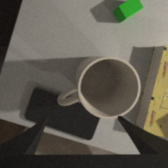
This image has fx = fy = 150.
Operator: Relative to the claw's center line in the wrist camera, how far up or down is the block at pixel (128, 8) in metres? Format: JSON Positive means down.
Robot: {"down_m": -0.151}
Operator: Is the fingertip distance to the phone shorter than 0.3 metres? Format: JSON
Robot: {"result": true}
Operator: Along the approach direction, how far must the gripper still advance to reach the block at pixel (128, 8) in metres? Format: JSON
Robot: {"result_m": 0.100}
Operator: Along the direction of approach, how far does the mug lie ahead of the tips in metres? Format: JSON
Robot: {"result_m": 0.135}
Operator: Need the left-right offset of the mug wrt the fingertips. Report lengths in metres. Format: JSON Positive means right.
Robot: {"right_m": 0.051}
